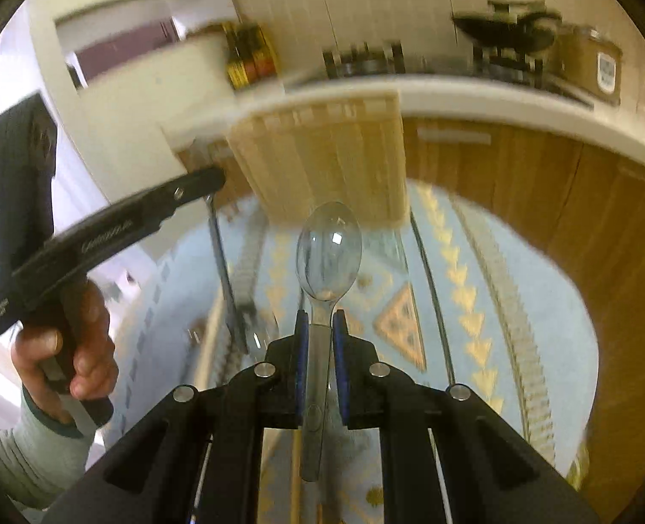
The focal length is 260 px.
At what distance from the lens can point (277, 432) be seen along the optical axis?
19.0 cm

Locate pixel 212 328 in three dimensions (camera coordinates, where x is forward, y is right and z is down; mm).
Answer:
(277, -127, 77)

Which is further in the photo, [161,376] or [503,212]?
[503,212]

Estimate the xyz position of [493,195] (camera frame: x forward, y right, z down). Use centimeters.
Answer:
(46.6, 37.0, -14.2)

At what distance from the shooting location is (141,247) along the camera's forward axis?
56.0 cm

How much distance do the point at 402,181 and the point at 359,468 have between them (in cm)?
26.6

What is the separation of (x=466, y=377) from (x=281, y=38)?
3.833 feet

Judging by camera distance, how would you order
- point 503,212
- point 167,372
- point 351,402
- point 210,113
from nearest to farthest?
point 351,402, point 167,372, point 503,212, point 210,113

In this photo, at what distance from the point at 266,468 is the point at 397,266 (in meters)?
0.236

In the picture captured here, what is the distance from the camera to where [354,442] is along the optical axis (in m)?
0.174

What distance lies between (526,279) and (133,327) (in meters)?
0.515

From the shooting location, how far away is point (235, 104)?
22.14 inches

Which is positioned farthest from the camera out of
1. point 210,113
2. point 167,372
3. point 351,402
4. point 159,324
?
point 210,113

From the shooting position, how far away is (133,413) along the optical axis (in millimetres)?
222

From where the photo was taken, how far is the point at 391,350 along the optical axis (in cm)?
21.6

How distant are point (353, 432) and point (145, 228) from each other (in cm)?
20.2

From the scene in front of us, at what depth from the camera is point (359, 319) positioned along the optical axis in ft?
0.798

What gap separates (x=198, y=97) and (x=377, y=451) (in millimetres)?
936

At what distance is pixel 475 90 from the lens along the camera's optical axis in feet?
1.043

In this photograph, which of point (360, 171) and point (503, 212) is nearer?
point (360, 171)

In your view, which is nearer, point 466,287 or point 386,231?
point 466,287

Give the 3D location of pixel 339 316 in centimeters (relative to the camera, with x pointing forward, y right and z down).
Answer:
(11.6, 0.7, 2.4)

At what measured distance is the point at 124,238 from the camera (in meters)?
0.089
